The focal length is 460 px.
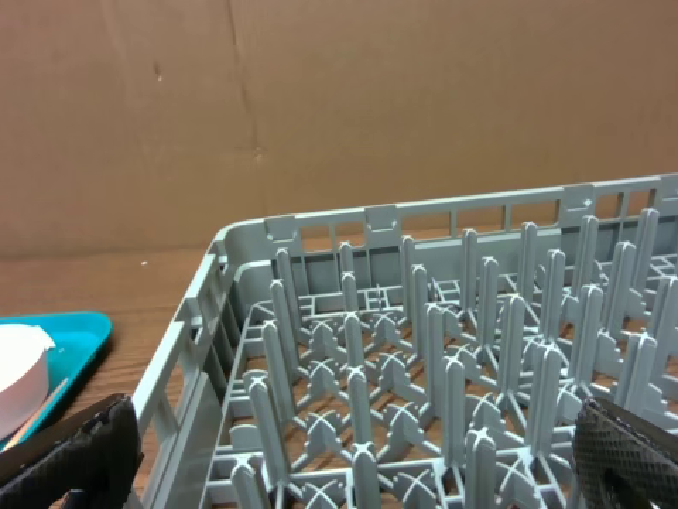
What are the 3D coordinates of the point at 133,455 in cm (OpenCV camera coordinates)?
(-4.2, 4.1, 9.5)

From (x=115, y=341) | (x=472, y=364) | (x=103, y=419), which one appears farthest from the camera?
(x=115, y=341)

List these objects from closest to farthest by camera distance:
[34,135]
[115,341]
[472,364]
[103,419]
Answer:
[103,419] → [472,364] → [115,341] → [34,135]

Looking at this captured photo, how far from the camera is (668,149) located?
21.96 inches

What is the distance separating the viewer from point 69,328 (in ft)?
1.548

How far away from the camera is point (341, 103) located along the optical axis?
55.4 cm

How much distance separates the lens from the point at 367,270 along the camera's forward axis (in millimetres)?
449

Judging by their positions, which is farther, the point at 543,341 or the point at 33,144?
the point at 33,144

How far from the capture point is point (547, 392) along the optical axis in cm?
26.3

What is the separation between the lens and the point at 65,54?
54.4cm

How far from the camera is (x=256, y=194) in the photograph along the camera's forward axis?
613 mm

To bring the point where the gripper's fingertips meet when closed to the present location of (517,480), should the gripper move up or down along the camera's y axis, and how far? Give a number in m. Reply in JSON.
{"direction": "down", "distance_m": 0.088}

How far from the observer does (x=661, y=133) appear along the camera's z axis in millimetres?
549

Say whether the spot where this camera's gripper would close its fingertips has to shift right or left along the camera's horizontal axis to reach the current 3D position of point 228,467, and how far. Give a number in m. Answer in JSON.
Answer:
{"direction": "left", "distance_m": 0.073}

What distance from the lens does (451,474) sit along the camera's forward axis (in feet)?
0.887

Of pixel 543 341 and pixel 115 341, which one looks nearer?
pixel 543 341

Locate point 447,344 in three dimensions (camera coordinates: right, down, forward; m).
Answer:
(0.096, 0.079, 0.401)

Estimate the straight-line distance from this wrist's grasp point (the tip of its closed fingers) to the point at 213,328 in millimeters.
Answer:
276

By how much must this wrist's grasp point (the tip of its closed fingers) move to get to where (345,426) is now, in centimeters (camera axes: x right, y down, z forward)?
(0.2, 8.6, 22.7)

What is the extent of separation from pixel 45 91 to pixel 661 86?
2.432 ft

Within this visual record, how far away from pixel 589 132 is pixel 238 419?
1.700 ft

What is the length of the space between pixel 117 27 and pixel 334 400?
1.574 ft

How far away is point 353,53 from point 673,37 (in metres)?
0.362

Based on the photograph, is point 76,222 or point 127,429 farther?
point 76,222

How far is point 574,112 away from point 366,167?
262mm

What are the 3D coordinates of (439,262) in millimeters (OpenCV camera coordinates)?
(98, 7, 439)

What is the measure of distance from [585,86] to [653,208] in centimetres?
19.8
